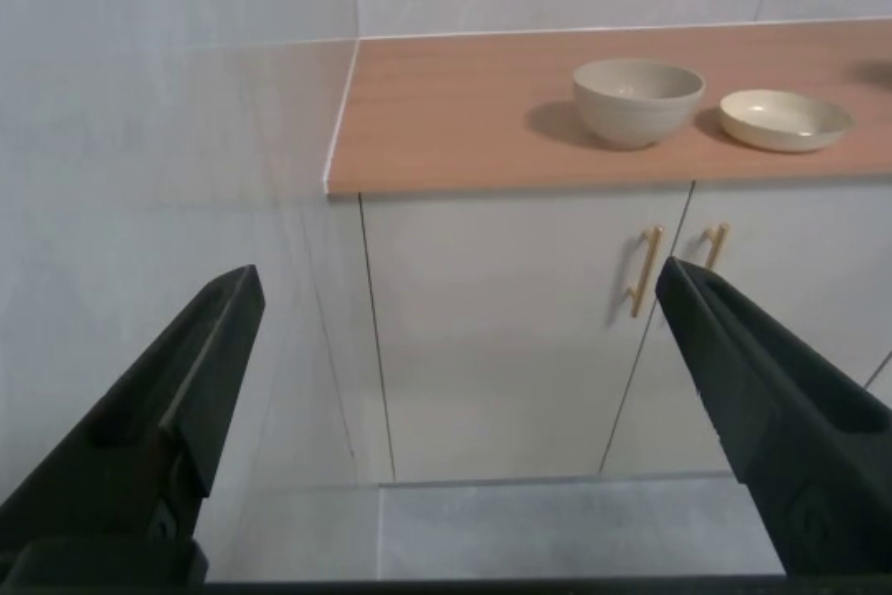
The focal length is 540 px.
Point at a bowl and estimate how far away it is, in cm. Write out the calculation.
Location: (782, 133)
Endpoints: (721, 115), (851, 128)
Apparent size = √((851 - 721)² + (128 - 115)²) = 131 px
Physical size ≈ 14.6 cm
Depth = focal length · physical size / apparent size = 540 · 14.6 / 131 = 60.2 cm
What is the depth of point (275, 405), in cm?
37.2
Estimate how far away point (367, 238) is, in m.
0.630
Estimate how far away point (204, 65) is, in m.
0.268
